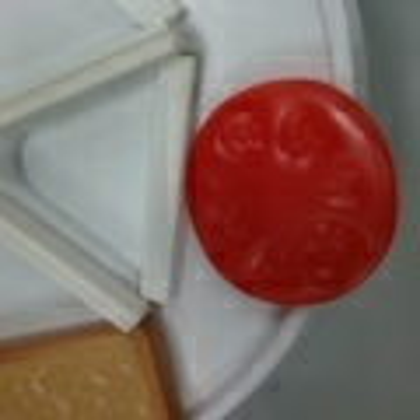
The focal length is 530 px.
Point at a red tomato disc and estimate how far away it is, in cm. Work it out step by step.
Pixel: (292, 187)
Edges: (292, 82), (292, 306)
Span in the image = 306 - 82 = 224 px
Physical span ≈ 6.7 cm
Depth = focal length * physical span / span in the image = 530 * 6.7 / 224 = 15.9 cm
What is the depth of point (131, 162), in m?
0.174
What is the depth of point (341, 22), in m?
0.144
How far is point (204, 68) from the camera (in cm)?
16.0
